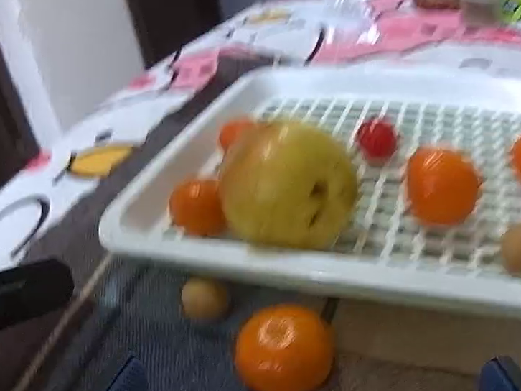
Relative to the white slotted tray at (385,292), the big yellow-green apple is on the left in the image.
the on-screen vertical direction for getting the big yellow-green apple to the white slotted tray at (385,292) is down
